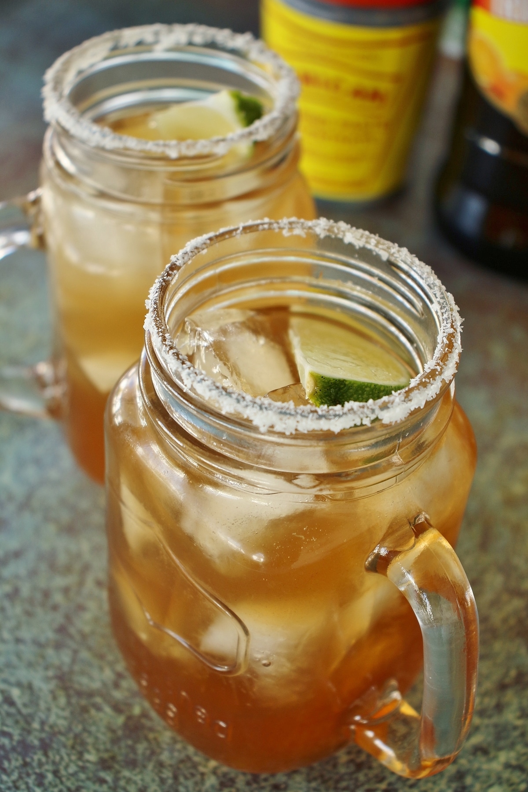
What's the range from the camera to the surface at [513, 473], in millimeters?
445 millimeters.
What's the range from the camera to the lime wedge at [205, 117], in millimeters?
384 millimeters.
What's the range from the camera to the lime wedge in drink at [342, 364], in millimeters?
316 millimeters.
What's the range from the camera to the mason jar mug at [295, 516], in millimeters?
292 millimeters.
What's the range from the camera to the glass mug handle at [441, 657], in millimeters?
297 millimeters.
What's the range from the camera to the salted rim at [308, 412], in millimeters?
271 millimeters.
